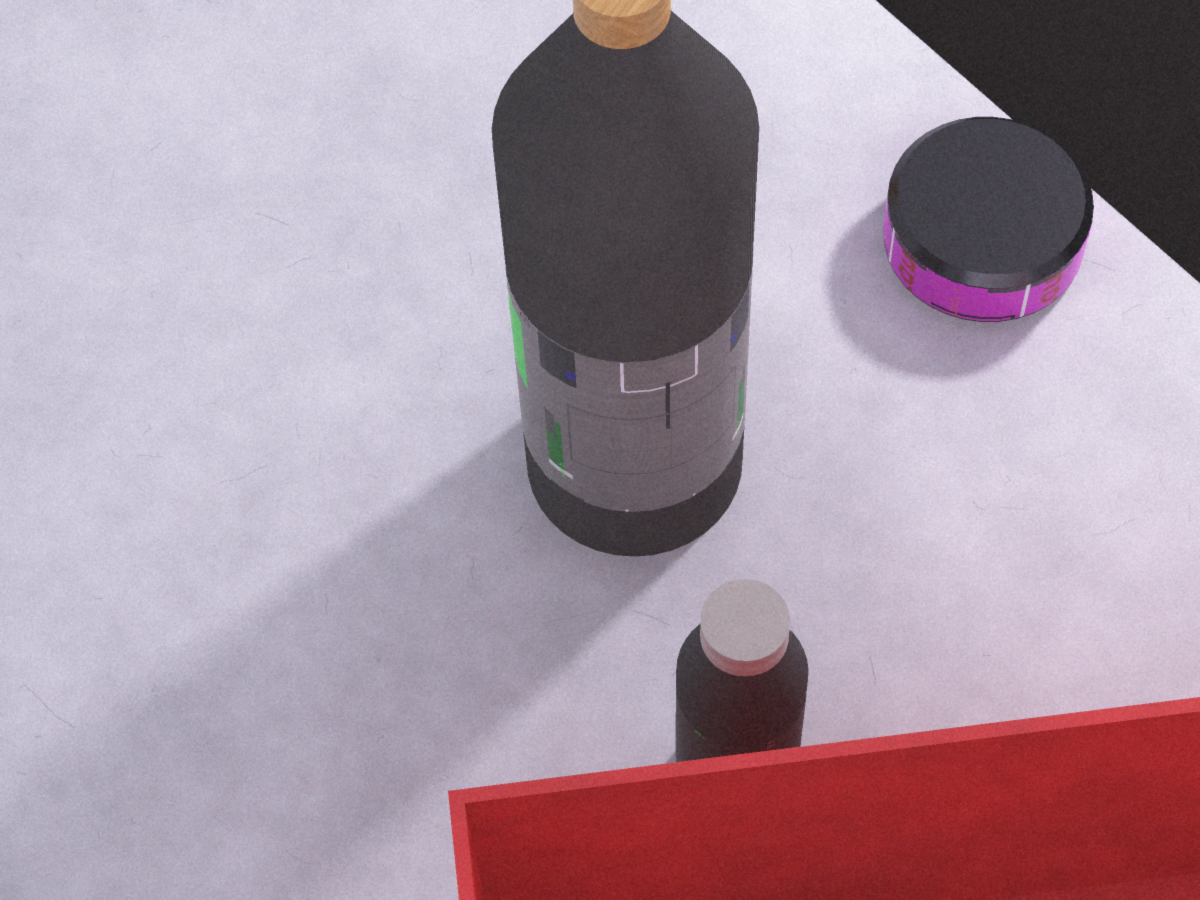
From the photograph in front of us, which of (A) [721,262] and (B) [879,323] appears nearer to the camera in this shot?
(A) [721,262]

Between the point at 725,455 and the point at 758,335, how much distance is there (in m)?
0.100

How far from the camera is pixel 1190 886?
0.962 metres

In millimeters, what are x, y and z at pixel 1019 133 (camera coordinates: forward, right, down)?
(1085, 175, -132)

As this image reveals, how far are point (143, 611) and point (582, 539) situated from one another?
0.177 m

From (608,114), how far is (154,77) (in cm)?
40.5

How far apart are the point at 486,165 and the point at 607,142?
0.320 meters

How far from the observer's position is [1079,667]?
100.8 centimetres

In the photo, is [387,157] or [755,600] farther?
[387,157]

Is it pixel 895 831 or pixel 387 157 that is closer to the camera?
pixel 895 831

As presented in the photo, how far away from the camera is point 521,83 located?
32.92 inches

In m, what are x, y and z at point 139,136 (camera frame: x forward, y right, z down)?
(1.138, -0.202, -0.138)

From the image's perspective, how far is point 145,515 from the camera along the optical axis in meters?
1.050

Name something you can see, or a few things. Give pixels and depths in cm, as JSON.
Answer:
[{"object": "bottle", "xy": [740, 676], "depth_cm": 87.6}]

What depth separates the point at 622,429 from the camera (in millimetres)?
942

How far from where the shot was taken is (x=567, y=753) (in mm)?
997

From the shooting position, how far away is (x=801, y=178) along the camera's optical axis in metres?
1.119

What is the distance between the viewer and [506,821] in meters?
0.827
